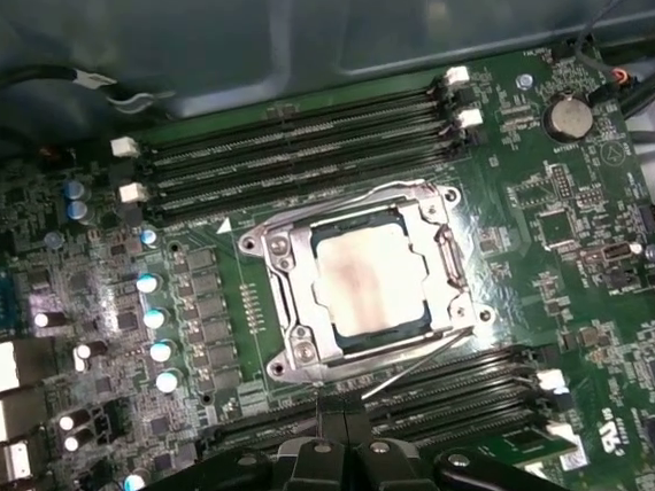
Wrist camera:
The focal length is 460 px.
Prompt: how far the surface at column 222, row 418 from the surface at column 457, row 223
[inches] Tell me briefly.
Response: Roughly 5.3 inches.

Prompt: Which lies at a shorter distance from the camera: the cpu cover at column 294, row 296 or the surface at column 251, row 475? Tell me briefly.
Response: Looks like the surface at column 251, row 475.

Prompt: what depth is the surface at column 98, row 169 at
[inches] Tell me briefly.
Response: Estimated at 7.8 inches.

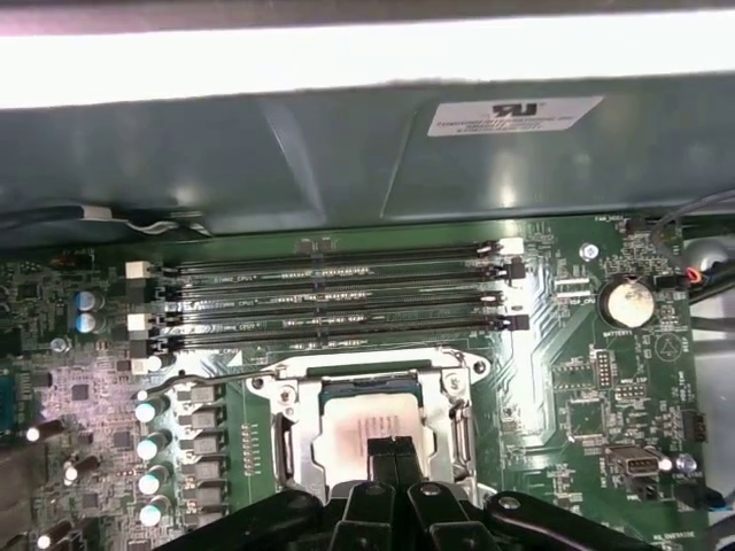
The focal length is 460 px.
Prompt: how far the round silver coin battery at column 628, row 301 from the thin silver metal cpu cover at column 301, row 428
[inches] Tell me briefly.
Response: Roughly 5.8 inches.

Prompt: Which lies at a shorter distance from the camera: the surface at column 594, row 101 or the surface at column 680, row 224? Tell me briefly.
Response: Looks like the surface at column 594, row 101.

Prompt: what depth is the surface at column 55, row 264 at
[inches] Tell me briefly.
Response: Estimated at 7.5 inches.

